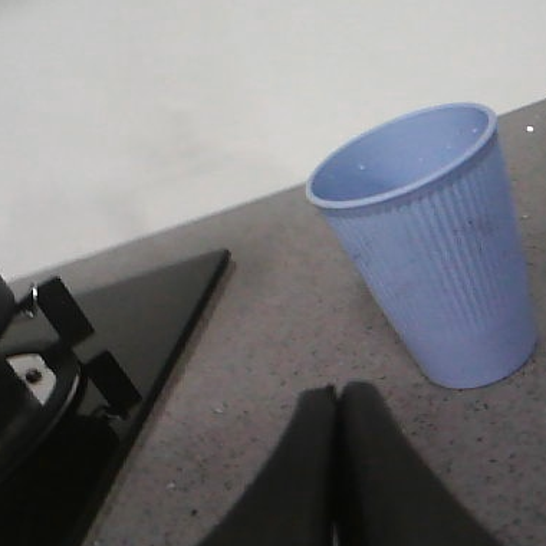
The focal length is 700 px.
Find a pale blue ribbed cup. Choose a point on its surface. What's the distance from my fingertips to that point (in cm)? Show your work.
Where the fingertips would meet: at (347, 437), depth ≈ 11.7 cm
Pale blue ribbed cup: at (413, 196), depth ≈ 24.8 cm
Ahead = object depth - fingertip depth = 24.8 - 11.7 = 13.1 cm
Right of the fingertips ≈ 2.4 cm
Down from the fingertips ≈ -5.0 cm
Straight-line distance = sqrt(ahead^2 + right^2 + down^2) = sqrt(13.1^2 + 2.4^2 + (-5.0)^2) = 14.2 cm
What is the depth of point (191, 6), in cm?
57.0
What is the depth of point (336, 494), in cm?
9.1
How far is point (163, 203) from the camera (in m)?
0.66
